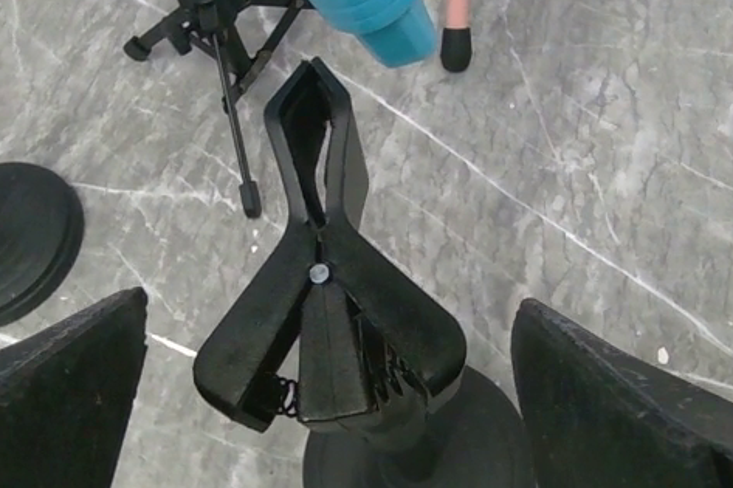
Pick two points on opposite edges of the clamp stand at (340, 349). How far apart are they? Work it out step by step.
Real size ≈ 4.5 cm
Opposite edges: (223, 413), (433, 300)
Apparent size = √((433 − 223)² + (413 − 300)²) = 238 px
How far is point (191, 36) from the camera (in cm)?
41.8
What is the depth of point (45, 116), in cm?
47.5
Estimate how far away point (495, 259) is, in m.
0.37
